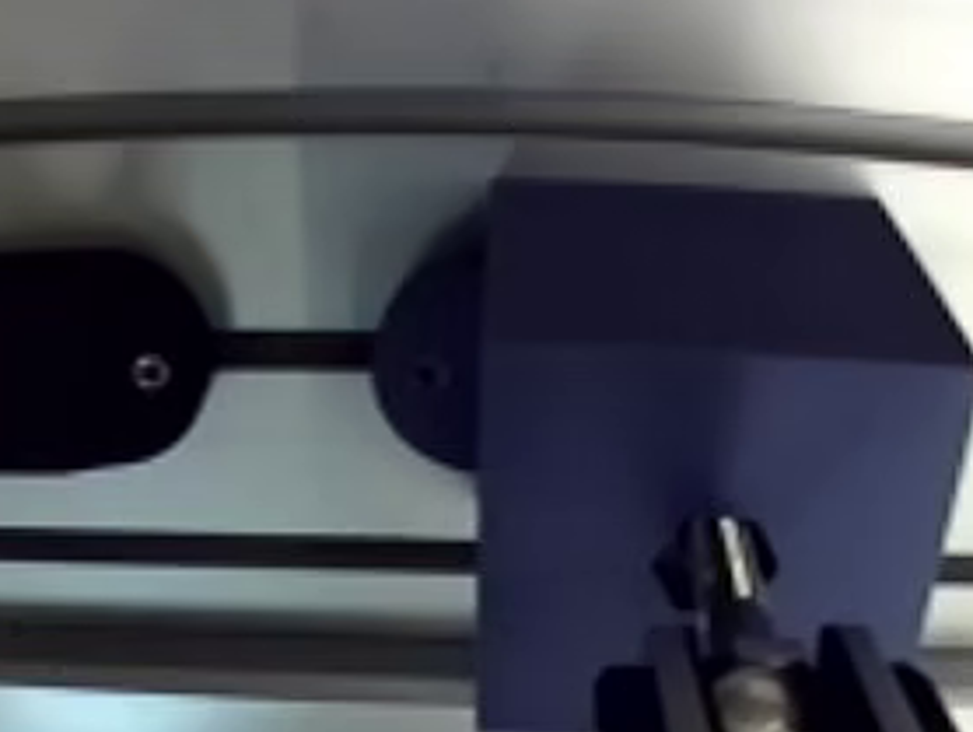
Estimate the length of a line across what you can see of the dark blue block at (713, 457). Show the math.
Physical span ≈ 7.3 cm
Endpoints: (481, 457), (960, 457)
Apparent span = 960 − 481 = 479 px
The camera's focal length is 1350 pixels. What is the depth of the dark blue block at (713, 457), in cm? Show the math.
Distance from the camera = focal length × physical span / apparent span = 1350 × 7.3 / 479 = 20.6 cm
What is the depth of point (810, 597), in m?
0.213
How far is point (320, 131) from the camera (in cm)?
24.1
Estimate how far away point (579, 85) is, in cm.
23.3
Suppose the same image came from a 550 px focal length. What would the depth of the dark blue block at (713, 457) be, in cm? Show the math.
Distance from the camera = focal length × physical span / apparent span = 550 × 7.3 / 479 = 8.4 cm
